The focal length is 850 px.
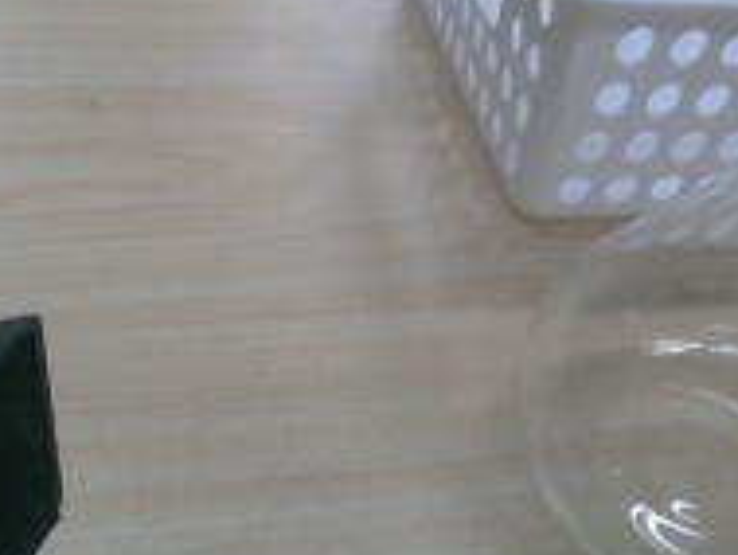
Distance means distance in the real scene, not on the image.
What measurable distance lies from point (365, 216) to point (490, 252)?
0.04 metres

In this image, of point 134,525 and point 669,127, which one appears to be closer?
point 134,525

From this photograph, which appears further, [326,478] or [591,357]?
[591,357]

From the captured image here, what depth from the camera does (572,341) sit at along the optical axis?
0.22 metres

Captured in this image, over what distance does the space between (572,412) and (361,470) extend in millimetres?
54

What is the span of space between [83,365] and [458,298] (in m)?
0.10

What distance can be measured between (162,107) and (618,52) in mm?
141

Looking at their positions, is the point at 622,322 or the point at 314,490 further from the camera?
the point at 622,322

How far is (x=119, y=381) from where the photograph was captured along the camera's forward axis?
191 mm

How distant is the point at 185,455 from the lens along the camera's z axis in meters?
0.18

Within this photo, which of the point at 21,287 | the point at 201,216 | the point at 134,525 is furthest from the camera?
the point at 201,216

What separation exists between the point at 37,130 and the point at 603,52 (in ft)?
0.53

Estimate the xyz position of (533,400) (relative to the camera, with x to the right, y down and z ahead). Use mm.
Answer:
(39, 29, 203)

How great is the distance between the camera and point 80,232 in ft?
0.74

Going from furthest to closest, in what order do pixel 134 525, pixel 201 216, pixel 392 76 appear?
pixel 392 76 → pixel 201 216 → pixel 134 525

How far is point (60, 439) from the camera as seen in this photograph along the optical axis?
0.18m

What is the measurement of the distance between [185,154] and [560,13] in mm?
116

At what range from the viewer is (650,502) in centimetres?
18.5

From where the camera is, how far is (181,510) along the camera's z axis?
0.559 feet

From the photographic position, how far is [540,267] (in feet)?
0.78

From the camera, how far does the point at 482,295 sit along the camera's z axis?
22.7cm

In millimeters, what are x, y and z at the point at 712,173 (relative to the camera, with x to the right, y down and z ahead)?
(97, -29, 241)

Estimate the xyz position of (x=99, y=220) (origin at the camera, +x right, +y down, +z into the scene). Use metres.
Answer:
(-0.073, -0.015, 0.229)
